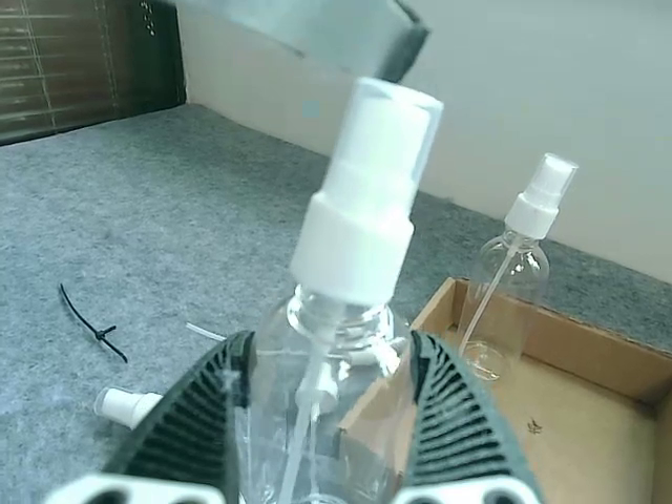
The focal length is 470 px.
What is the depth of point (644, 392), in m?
0.29
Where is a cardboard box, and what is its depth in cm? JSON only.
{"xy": [584, 399], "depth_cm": 30.1}
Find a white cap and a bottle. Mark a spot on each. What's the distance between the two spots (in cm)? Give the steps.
White cap: at (530, 217), depth: about 24.8 cm
Bottle: at (509, 273), depth: about 26.9 cm
Gap in the image plane: about 3.0 cm
Depth gap = 26.9 - 24.8 = 2.1 cm
Distance = sqrt(gap in the image plane^2 + depth gap^2) = sqrt(3.0^2 + 2.1^2) = 3.7 cm
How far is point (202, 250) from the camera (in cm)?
41.3
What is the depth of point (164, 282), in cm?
37.3
